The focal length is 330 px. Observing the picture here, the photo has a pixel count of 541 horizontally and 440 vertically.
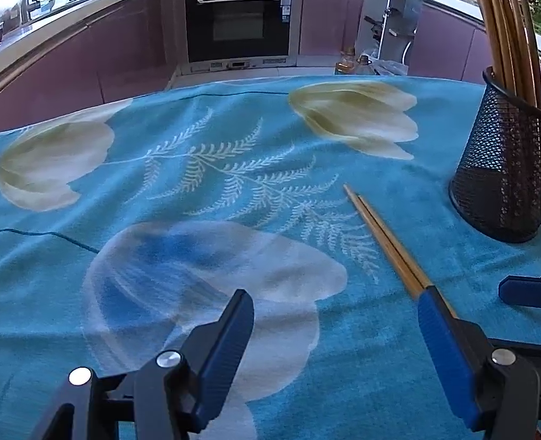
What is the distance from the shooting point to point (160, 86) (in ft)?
6.044

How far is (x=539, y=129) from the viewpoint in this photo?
4.98 inches

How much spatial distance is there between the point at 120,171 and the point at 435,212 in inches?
9.28

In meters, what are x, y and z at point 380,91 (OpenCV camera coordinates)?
(0.111, -0.134, 0.307)

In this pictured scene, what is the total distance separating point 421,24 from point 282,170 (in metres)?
1.345

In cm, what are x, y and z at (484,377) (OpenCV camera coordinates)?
(5.1, 4.0, 6.1)

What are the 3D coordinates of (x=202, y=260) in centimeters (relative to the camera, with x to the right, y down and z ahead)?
(-3.9, 2.2, 18.1)

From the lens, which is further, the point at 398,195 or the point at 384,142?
the point at 384,142

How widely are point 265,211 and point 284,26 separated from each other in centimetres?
231.1

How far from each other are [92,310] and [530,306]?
0.804 ft

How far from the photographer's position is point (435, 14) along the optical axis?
989 millimetres

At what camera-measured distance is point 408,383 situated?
0.416 feet

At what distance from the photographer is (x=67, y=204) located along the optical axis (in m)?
0.215

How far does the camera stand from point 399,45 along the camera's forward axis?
147.1 centimetres

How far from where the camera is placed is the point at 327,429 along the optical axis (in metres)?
0.116

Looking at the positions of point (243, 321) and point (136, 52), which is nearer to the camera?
point (243, 321)

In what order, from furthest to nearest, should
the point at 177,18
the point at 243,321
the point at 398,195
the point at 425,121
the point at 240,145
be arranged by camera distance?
the point at 177,18, the point at 425,121, the point at 240,145, the point at 398,195, the point at 243,321

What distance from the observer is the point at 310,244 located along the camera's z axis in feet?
0.617

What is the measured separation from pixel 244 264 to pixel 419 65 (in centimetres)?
141.1

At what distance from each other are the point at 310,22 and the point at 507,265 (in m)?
2.385

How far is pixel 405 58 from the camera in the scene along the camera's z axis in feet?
4.849

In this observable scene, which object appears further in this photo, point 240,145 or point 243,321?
point 240,145

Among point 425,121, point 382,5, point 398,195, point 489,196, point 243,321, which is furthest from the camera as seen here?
point 382,5
